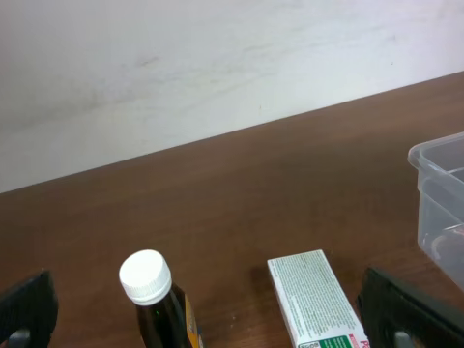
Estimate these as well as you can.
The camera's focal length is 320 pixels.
If the white-and-green cardboard box located at (322, 322) gets towed away from the middle of the image, which side goes last, left or right?
left
To push the white cap located at (144, 270) off the farther of the photo's left and right edges, which side of it do I poke, left or right?
left
